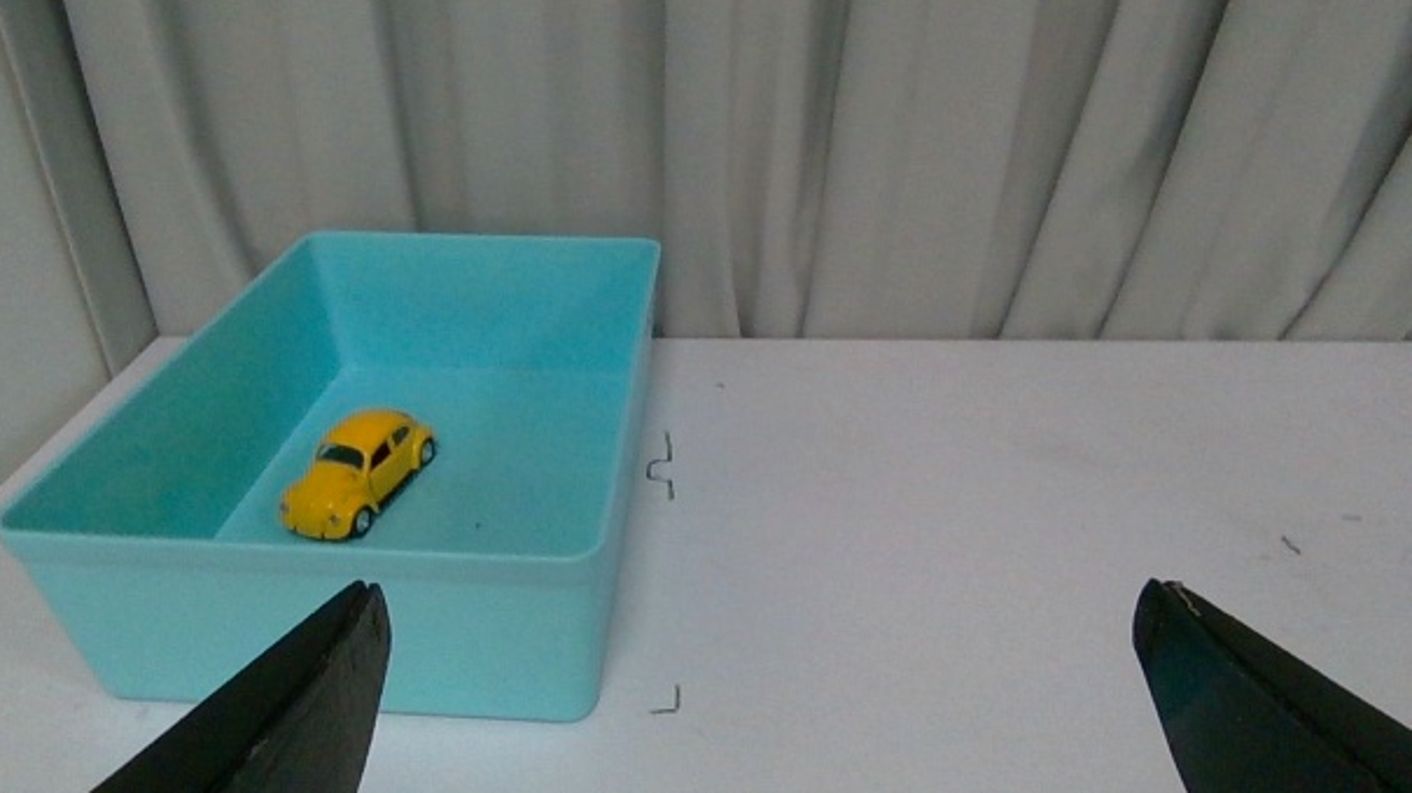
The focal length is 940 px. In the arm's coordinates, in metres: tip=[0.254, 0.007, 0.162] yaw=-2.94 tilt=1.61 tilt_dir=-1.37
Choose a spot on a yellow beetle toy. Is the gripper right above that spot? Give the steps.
Yellow beetle toy: pixel (355, 474)
Spot straight below the gripper: below the image
Offset right in the image ≈ -0.162 m
Offset up in the image ≈ 0.326 m
Image right, in the arm's axes = (cos(yaw), sin(yaw)) = (cos(-2.94), sin(-2.94)) = (-0.980, -0.200)
Image up, in the arm's axes = (-sin(yaw), cos(yaw)) = (0.200, -0.980)
Move = offset right · image right + offset up · image up = -0.162 · (-0.980, -0.200) + 0.326 · (0.200, -0.980) = (0.224, -0.287) m
Goal = tip + move = (0.254, 0.007) + (0.224, -0.287) = (0.478, -0.280) m
Distance to move = √(0.224² + (-0.287)²) = 0.364 m
Lined up (within 0.02 m)? 0.364 ≥ 0.02, so no
